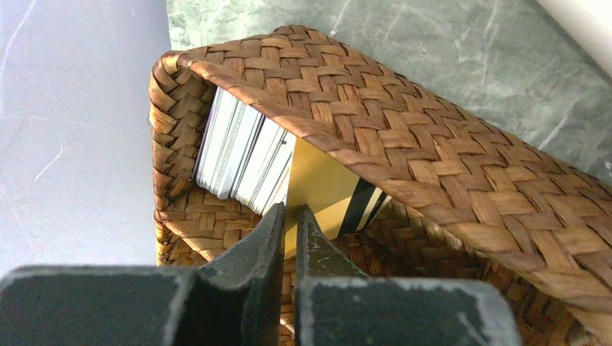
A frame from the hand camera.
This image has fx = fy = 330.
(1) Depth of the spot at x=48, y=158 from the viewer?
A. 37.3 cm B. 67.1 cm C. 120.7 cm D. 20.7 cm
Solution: D
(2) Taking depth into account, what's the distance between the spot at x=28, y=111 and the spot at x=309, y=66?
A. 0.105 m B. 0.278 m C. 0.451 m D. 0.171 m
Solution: D
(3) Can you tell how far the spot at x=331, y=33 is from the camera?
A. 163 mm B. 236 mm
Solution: A
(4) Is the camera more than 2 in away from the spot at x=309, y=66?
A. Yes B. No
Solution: A
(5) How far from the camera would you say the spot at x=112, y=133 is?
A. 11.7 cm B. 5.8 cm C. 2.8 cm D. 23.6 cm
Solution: D
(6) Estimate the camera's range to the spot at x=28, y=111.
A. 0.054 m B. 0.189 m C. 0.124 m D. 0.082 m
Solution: B
